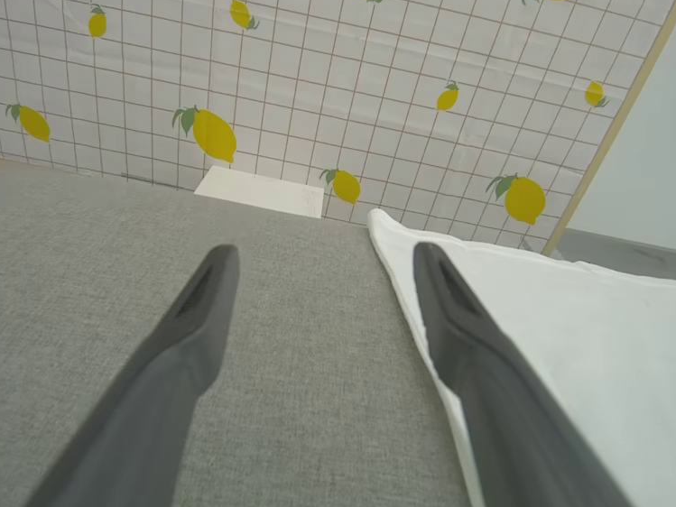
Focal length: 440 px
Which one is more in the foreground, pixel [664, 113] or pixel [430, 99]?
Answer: pixel [430, 99]
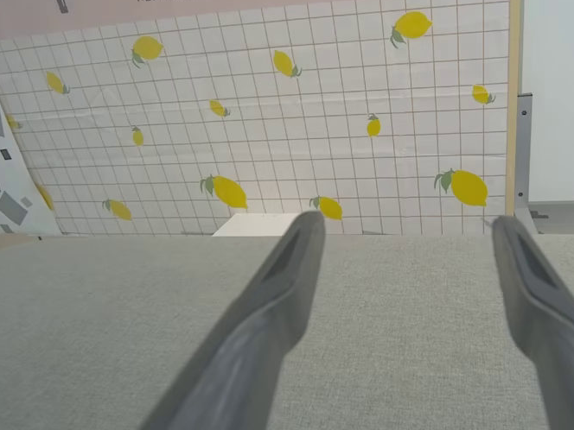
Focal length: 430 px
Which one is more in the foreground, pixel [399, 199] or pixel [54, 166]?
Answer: pixel [399, 199]
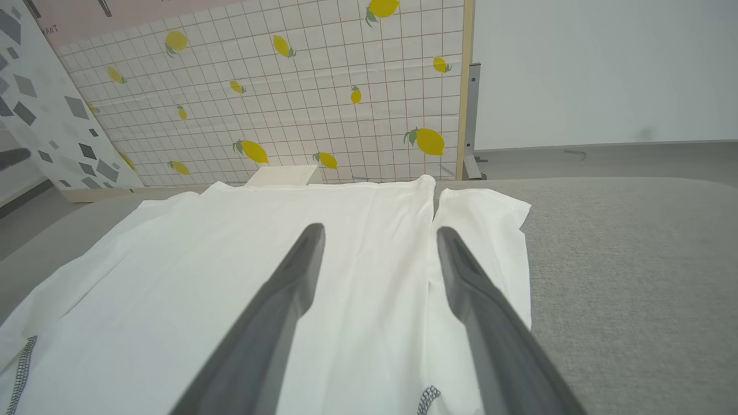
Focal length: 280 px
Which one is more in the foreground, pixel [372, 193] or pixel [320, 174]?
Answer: pixel [372, 193]
